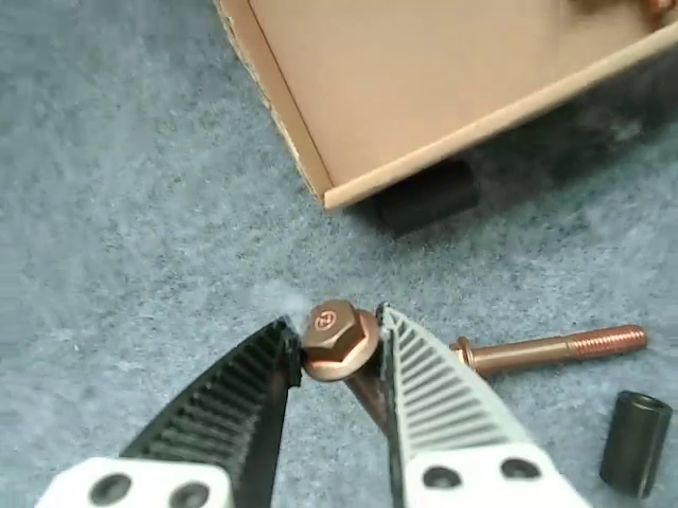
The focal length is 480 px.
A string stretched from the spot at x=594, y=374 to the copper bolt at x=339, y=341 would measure 0.13m.
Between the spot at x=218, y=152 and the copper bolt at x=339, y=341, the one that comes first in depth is the copper bolt at x=339, y=341.
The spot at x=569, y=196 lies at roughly 0.18m from the camera.
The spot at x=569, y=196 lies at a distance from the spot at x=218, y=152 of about 0.14m.
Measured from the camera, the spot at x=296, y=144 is 0.14m away.
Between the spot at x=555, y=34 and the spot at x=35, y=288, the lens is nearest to the spot at x=555, y=34.
